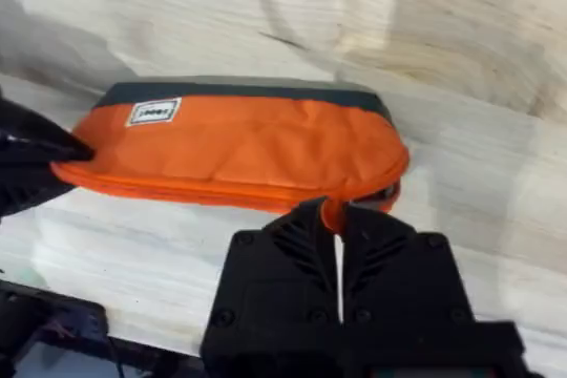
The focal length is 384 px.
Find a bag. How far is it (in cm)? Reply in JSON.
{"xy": [239, 148], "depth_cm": 23.5}
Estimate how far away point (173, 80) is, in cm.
28.8
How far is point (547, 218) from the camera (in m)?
0.329
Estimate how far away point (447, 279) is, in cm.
12.6
